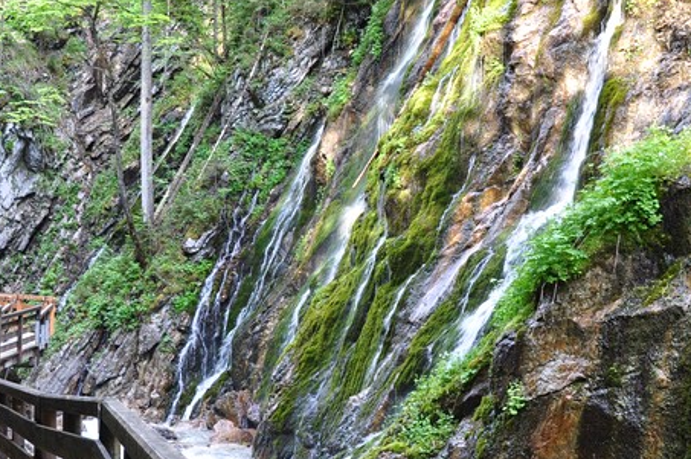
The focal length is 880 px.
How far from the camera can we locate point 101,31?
34546mm

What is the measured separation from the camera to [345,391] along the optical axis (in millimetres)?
12251

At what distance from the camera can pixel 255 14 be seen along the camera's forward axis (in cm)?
2798

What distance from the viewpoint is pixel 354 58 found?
2356 cm

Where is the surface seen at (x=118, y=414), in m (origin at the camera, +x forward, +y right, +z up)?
(3.75, -0.94, -0.78)

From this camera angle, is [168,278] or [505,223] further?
[168,278]

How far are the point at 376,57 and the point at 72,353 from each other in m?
11.3

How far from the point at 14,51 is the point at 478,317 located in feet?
75.8

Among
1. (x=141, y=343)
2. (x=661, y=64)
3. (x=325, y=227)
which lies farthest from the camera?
(x=141, y=343)

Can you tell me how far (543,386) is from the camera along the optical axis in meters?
7.10

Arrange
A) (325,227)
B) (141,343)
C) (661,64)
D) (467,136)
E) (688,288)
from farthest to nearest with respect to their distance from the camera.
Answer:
(141,343), (325,227), (467,136), (661,64), (688,288)

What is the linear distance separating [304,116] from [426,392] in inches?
651

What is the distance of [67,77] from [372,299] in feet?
87.5

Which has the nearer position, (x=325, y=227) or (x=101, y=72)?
(x=325, y=227)

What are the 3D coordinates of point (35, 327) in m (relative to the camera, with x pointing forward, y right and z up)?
(23.54, -7.88, -2.55)

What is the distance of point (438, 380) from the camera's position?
895cm

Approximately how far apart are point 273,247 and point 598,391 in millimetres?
14374

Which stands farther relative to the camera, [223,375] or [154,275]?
[154,275]

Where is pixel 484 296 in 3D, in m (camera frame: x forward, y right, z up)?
(10.00, 1.61, -0.77)

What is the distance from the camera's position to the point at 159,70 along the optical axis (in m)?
34.5

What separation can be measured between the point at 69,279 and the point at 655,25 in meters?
23.9

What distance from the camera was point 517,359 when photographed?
24.6ft

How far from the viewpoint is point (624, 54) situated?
10.6 meters
